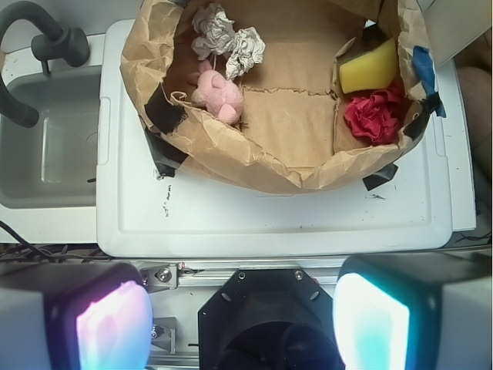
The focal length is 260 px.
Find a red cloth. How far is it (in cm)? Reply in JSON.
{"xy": [373, 116], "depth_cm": 26.0}
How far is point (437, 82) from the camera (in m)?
0.287
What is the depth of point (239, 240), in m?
0.280
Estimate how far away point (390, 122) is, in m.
0.245
